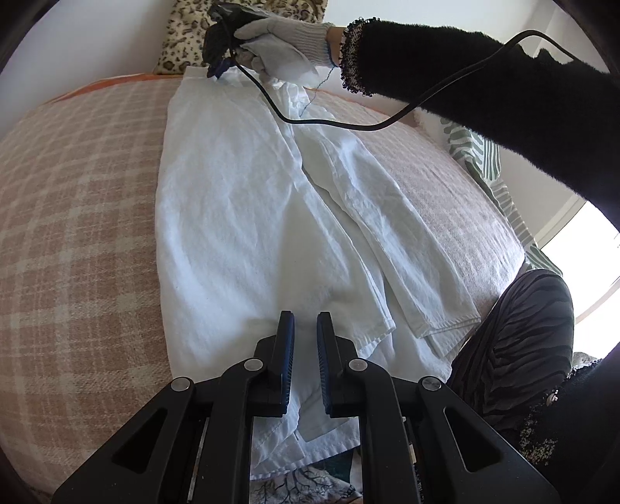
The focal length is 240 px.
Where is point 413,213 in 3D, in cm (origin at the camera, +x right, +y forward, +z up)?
(10.7, 21.6, 4.2)

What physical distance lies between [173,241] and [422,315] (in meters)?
0.168

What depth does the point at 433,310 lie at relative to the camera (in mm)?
163

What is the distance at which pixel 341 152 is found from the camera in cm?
22.0

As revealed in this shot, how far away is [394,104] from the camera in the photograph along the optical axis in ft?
2.402

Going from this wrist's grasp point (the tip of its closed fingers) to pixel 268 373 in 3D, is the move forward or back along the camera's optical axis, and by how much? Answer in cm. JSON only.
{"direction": "back", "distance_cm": 5.8}

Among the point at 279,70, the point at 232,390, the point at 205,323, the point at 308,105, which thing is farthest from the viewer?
the point at 308,105

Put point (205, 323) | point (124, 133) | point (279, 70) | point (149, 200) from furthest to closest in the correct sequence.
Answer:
point (279, 70), point (124, 133), point (149, 200), point (205, 323)

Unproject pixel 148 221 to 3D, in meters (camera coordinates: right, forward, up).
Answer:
(-0.108, 0.133, 0.023)

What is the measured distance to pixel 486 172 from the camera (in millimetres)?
802

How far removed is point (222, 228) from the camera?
0.131m

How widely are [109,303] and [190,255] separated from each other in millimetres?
58

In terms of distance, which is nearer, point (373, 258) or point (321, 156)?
point (373, 258)

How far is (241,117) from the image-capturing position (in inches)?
7.73

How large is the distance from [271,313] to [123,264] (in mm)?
96

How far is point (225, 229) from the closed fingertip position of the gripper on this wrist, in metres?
0.069

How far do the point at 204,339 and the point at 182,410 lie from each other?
0.048 metres

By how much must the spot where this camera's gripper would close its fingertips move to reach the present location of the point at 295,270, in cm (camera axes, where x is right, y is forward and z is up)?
(-0.6, 0.1, 2.6)

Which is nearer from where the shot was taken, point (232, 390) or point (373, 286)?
point (232, 390)

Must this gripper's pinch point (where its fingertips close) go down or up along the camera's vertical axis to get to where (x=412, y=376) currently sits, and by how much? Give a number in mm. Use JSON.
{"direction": "down", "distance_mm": 42}

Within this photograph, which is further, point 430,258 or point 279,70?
point 279,70

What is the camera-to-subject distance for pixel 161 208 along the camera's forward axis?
12.1 cm

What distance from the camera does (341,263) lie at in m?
0.136

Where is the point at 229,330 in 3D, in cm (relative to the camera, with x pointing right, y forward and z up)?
(-3.7, 10.4, -3.6)

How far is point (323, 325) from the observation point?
0.103 metres

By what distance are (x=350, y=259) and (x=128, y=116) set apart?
31.4cm

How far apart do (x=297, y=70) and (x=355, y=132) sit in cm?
17.0
